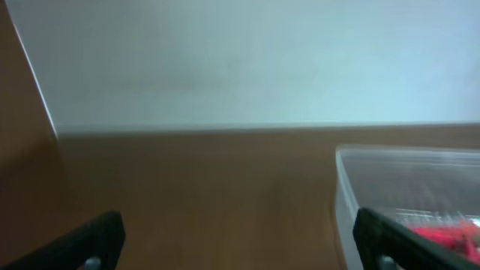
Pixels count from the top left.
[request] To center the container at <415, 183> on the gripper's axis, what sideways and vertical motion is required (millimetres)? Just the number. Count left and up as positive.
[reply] (-235, -127)
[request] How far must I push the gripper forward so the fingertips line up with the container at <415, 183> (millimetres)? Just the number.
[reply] 192
